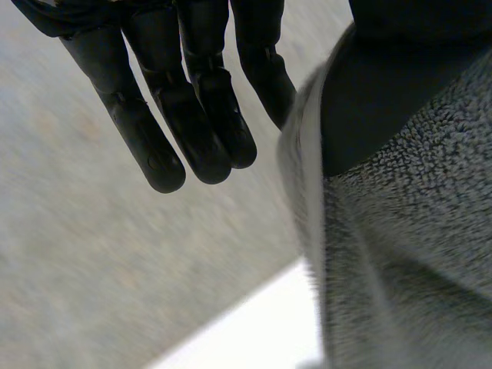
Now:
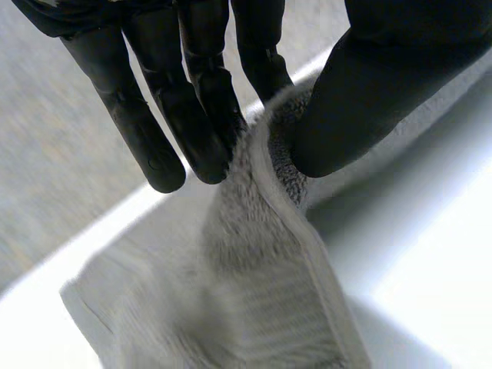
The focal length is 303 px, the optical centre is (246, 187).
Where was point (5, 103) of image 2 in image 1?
[92, 225]
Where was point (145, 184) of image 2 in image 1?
[216, 318]
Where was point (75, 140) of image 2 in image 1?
[151, 265]
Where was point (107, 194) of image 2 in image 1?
[173, 328]
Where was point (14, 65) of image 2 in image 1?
[109, 188]
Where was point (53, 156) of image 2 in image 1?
[125, 282]
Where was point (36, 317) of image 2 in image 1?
out of view
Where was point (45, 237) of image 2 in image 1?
out of view
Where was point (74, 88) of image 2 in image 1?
[159, 210]
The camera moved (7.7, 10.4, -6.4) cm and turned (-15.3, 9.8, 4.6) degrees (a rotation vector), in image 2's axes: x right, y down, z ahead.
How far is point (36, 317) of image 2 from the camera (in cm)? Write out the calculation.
In image 1: out of view, so can't triangulate
Depth by eye ≈ 36.0 cm
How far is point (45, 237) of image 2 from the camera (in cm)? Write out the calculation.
In image 1: out of view, so can't triangulate
Depth by eye ≈ 56.7 cm
